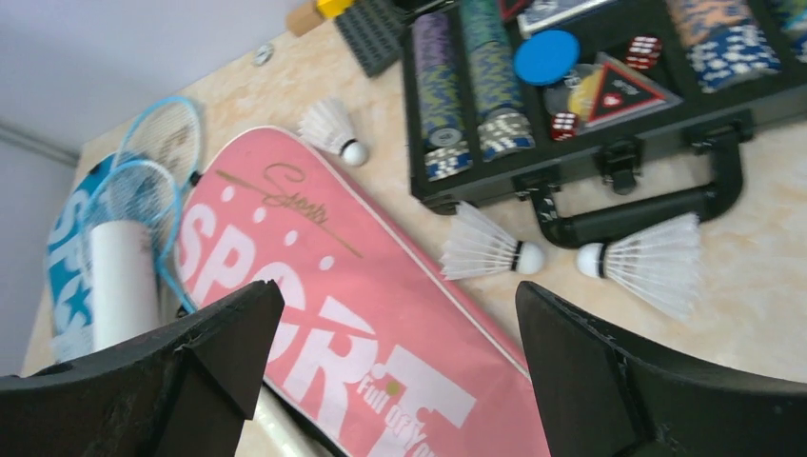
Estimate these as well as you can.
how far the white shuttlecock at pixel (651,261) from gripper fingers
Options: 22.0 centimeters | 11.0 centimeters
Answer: 22.0 centimeters
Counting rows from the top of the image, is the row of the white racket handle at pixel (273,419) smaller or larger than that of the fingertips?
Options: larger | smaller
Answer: larger
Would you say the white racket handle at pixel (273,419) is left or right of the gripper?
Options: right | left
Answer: left
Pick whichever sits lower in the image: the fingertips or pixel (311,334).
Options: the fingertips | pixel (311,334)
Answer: pixel (311,334)
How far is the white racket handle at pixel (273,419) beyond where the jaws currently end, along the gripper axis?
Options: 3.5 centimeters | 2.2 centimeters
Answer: 3.5 centimeters
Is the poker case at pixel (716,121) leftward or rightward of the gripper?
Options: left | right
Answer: right
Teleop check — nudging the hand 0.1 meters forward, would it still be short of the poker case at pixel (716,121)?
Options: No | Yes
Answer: Yes
